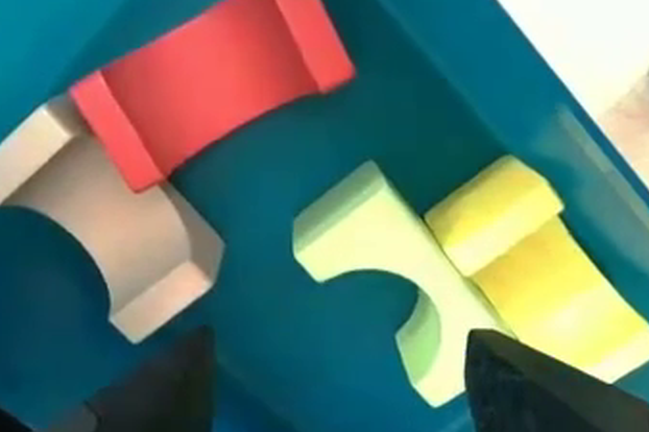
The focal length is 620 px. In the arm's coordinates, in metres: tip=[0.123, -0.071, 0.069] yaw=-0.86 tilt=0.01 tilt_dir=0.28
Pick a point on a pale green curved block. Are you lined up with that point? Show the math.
Pale green curved block: pixel (360, 231)
Spot straight below the gripper: (308, 255)
Error right in the picture: about 0.012 m
Error up in the picture: about 0.007 m
Picture right, in the arm's axes = (cos(yaw), sin(yaw)) = (cos(-0.86), sin(-0.86)) = (0.652, -0.758)
Picture up, in the arm's axes = (-sin(yaw), cos(yaw)) = (0.758, 0.652)
Move = error right * picture right + error up * picture up = 0.012 * (0.652, -0.758) + 0.007 * (0.758, 0.652) = (0.013, -0.005) m
Target = tip + move = (0.123, -0.071) + (0.013, -0.005) = (0.136, -0.076) m
Distance to move = sqrt(0.013^2 + (-0.005)^2) = 0.014 m
Lined up (within 0.02 m)? 0.014 < 0.02, so yes
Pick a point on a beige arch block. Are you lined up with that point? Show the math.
Beige arch block: pixel (47, 171)
Spot straight below the gripper: (308, 255)
Error right in the picture: about -0.066 m
Error up in the picture: about 0.020 m
Picture right, in the arm's axes = (cos(yaw), sin(yaw)) = (cos(-0.86), sin(-0.86)) = (0.652, -0.758)
Picture up, in the arm's axes = (-sin(yaw), cos(yaw)) = (0.758, 0.652)
Move = error right * picture right + error up * picture up = -0.066 * (0.652, -0.758) + 0.020 * (0.758, 0.652) = (-0.028, 0.063) m
Target = tip + move = (0.123, -0.071) + (-0.028, 0.063) = (0.095, -0.008) m
Distance to move = sqrt((-0.028)^2 + 0.063^2) = 0.069 m
Lined up (within 0.02 m)? 0.069 >= 0.02, so no
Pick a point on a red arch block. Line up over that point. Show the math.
Red arch block: pixel (256, 56)
Spot straight below the gripper: (308, 255)
Error right in the picture: about -0.013 m
Error up in the picture: about 0.048 m
Picture right, in the arm's axes = (cos(yaw), sin(yaw)) = (cos(-0.86), sin(-0.86)) = (0.652, -0.758)
Picture up, in the arm's axes = (-sin(yaw), cos(yaw)) = (0.758, 0.652)
Move = error right * picture right + error up * picture up = -0.013 * (0.652, -0.758) + 0.048 * (0.758, 0.652) = (0.028, 0.041) m
Target = tip + move = (0.123, -0.071) + (0.028, 0.041) = (0.151, -0.030) m
Distance to move = sqrt(0.028^2 + 0.041^2) = 0.050 m
Lined up before moving (within 0.02 m)? 0.050 >= 0.02, so no
